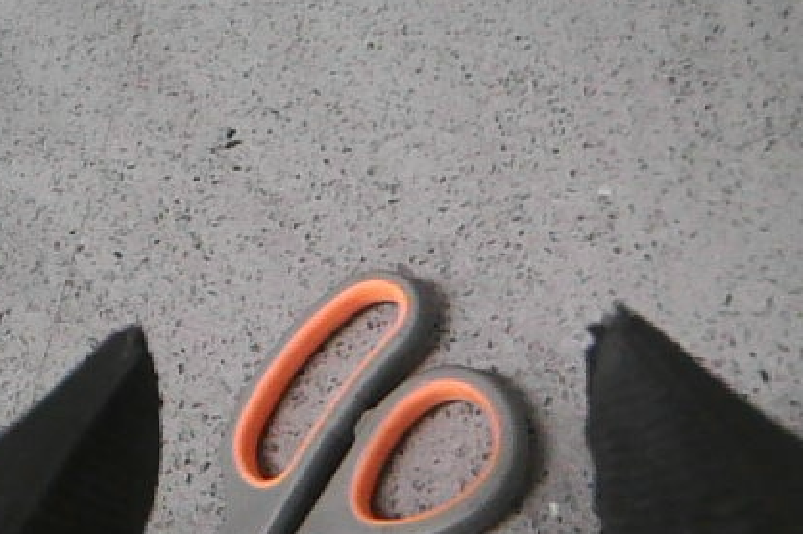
How far above or below the gripper's pointing line is the scissors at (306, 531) in the wrist camera image? Give it in m. Answer in JSON. Use signs: + is down. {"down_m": 0.103}
Looking at the image, how far left or right of the fingertips is the scissors? Give it in m. Answer in JSON. Positive means right. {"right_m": -0.018}
Going 0.069 m along the direction the fingers point: short of the scissors still? Answer in JSON. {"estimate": true}
